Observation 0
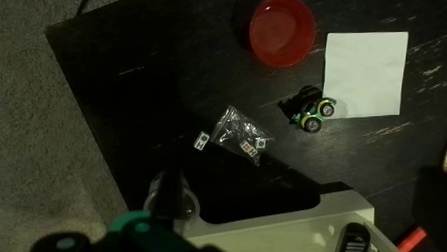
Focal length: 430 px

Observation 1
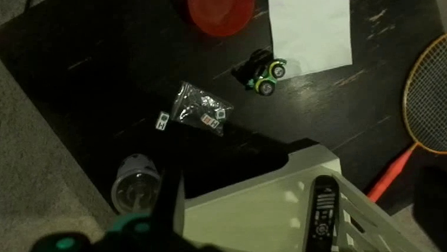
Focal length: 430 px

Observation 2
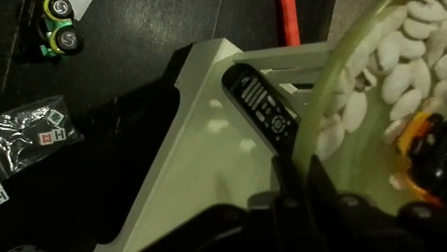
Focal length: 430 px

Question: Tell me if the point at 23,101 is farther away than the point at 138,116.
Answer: no

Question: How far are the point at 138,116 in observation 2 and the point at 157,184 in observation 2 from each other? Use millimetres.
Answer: 123 mm

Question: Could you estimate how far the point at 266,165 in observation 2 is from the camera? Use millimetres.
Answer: 696 mm

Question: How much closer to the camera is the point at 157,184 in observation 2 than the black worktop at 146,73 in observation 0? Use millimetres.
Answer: 201 mm

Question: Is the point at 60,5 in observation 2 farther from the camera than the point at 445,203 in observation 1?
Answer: yes

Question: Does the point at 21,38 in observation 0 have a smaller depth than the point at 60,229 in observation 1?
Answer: yes

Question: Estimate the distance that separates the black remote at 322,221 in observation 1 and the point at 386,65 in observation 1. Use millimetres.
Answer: 362 mm

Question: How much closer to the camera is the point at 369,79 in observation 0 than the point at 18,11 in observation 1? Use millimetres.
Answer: 252 mm

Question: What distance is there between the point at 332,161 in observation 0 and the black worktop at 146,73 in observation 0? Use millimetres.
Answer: 424 mm

